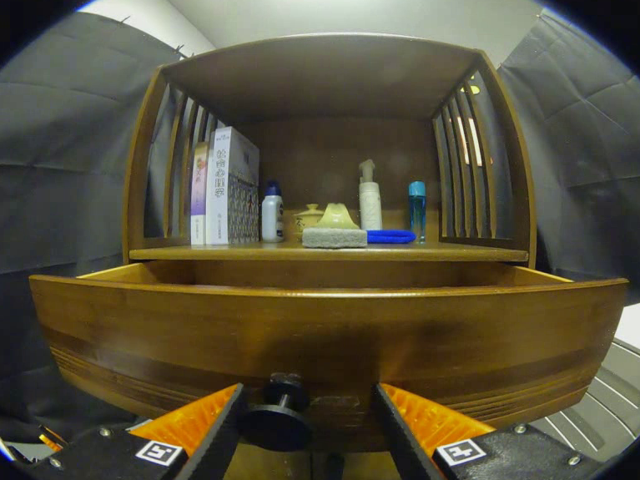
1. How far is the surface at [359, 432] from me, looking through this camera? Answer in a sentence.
Its depth is about 13 cm.
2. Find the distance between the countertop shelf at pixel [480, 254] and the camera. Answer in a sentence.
The countertop shelf at pixel [480, 254] sits about 28 cm away.
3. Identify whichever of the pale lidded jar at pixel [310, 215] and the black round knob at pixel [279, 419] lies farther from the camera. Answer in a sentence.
That's the pale lidded jar.
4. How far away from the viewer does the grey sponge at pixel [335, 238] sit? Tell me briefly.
About 30 cm.
